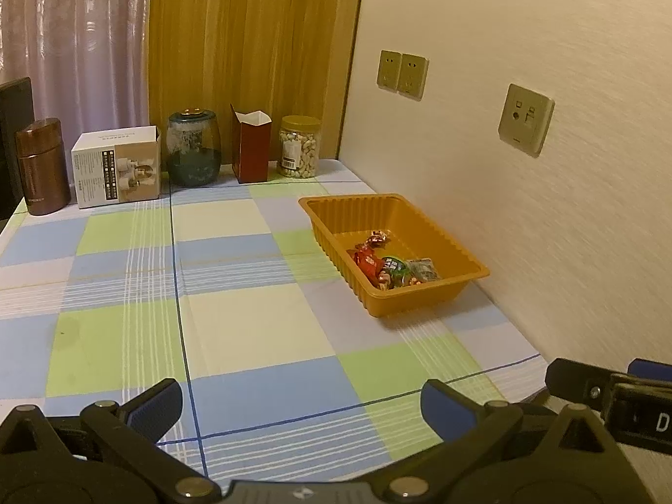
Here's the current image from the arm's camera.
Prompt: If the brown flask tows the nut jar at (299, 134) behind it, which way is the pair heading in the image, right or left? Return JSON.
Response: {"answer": "left"}

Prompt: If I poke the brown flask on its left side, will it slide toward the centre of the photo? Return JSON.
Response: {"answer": "yes"}

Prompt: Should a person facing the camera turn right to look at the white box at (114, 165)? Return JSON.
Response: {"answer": "yes"}

